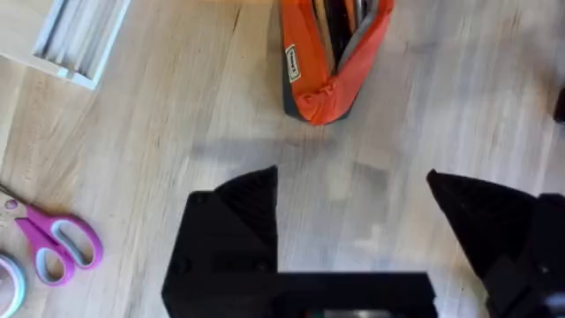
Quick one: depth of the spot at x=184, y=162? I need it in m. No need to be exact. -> 0.38 metres
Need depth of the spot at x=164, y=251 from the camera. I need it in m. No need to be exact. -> 0.38 metres
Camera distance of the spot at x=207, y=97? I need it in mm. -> 389 millimetres
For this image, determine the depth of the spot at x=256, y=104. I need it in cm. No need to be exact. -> 39 centimetres
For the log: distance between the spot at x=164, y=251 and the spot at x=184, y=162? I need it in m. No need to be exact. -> 0.11 metres
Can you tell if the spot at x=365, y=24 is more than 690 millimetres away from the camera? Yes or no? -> no
